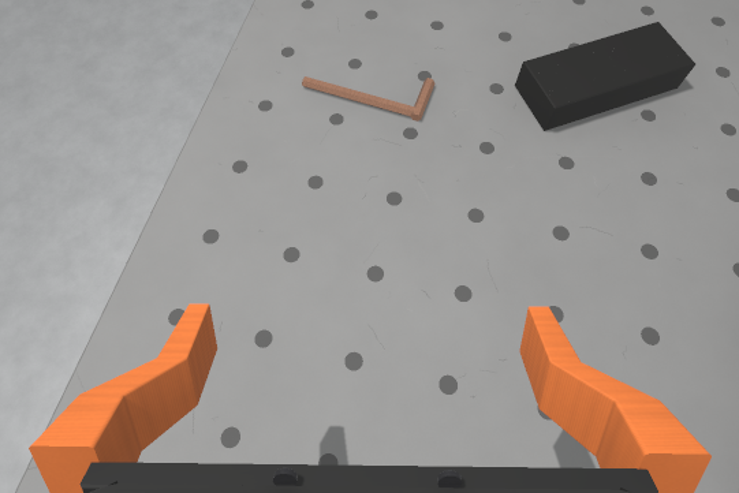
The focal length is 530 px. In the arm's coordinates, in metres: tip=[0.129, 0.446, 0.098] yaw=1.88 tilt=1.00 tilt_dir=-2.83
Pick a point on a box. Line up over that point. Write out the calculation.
Box: pixel (603, 75)
Going straight down, the gripper lands at: (369, 390)
Offset right in the picture ≈ 0.148 m
Offset up in the picture ≈ 0.188 m
Picture right, in the arm's axes = (cos(yaw), sin(yaw)) = (cos(1.88), sin(1.88)) = (-0.304, 0.953)
Picture up, in the arm's axes = (-sin(yaw), cos(yaw)) = (-0.953, -0.304)
Move = offset right × picture right + offset up × picture up = 0.148 × (-0.304, 0.953) + 0.188 × (-0.953, -0.304) = (-0.224, 0.084) m
New position = tip + move = (0.129, 0.446) + (-0.224, 0.084) = (-0.095, 0.530) m
Distance to move = √((-0.224)² + 0.084²) = 0.239 m
Lined up before moving (within 0.02 m)? 0.239 ≥ 0.02, so no
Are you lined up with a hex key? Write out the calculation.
Hex key: pixel (374, 100)
Going straight down, the gripper lands at: (369, 390)
Offset right in the picture ≈ 0.003 m
Offset up in the picture ≈ 0.184 m
Picture right, in the arm's axes = (cos(yaw), sin(yaw)) = (cos(1.88), sin(1.88)) = (-0.304, 0.953)
Picture up, in the arm's axes = (-sin(yaw), cos(yaw)) = (-0.953, -0.304)
Move = offset right × picture right + offset up × picture up = 0.003 × (-0.304, 0.953) + 0.184 × (-0.953, -0.304) = (-0.176, -0.053) m
New position = tip + move = (0.129, 0.446) + (-0.176, -0.053) = (-0.047, 0.393) m
Distance to move = √((-0.176)² + (-0.053)²) = 0.184 m
Lined up (within 0.02 m)? 0.184 ≥ 0.02, so no
